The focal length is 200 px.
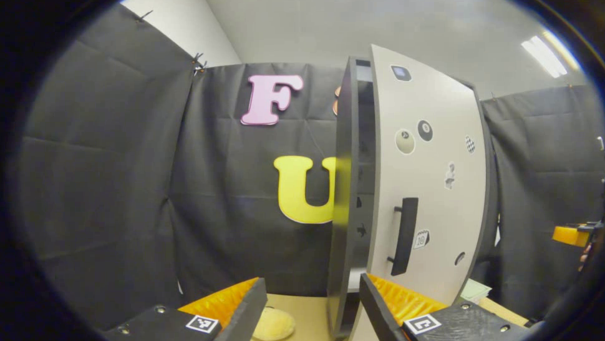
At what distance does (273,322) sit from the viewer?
45.2 cm

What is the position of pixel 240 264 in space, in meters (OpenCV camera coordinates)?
(-0.288, 0.476, 0.778)

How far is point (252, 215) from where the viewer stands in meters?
0.81

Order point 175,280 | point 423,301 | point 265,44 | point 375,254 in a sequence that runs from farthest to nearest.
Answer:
point 265,44 → point 175,280 → point 375,254 → point 423,301

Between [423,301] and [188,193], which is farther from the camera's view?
[188,193]

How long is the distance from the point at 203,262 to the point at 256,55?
2.90m

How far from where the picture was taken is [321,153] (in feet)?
2.91

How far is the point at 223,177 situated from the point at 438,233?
2.723 ft

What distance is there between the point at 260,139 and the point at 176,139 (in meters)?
0.44

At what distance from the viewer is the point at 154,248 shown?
0.60 m

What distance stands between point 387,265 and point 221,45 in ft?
8.85

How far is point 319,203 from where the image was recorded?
817 mm

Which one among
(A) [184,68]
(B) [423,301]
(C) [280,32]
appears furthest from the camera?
(C) [280,32]

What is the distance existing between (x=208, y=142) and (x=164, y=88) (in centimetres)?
42.9

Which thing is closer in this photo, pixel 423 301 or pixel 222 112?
pixel 423 301

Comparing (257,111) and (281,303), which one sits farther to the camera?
(257,111)

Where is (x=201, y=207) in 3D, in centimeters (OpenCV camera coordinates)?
(-45.0, 18.0, 79.0)

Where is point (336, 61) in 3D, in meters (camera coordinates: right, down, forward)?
(0.441, -1.713, 2.339)

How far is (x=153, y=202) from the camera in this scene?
66.2 centimetres

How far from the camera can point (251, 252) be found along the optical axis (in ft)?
2.58

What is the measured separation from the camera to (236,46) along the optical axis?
2.18 meters

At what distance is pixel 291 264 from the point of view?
2.571 ft

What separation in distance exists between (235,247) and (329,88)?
3.311 feet
